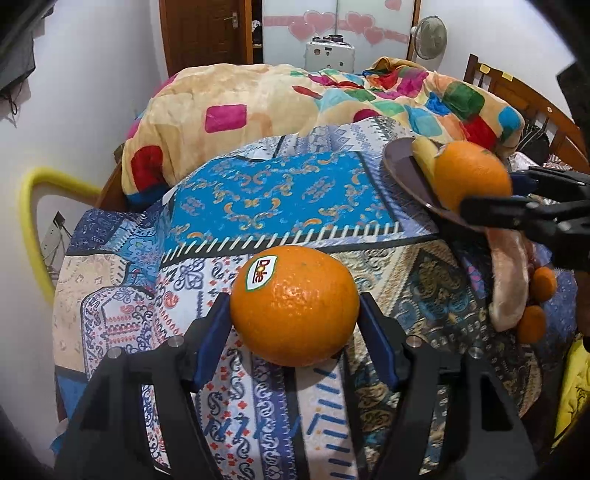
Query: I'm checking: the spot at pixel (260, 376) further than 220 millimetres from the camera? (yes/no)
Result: no
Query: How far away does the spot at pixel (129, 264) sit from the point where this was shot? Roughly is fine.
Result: 263 millimetres
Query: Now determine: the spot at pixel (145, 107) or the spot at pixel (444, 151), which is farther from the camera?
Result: the spot at pixel (145, 107)
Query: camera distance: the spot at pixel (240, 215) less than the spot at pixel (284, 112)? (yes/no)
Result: yes
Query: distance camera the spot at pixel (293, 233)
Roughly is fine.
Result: 188 millimetres
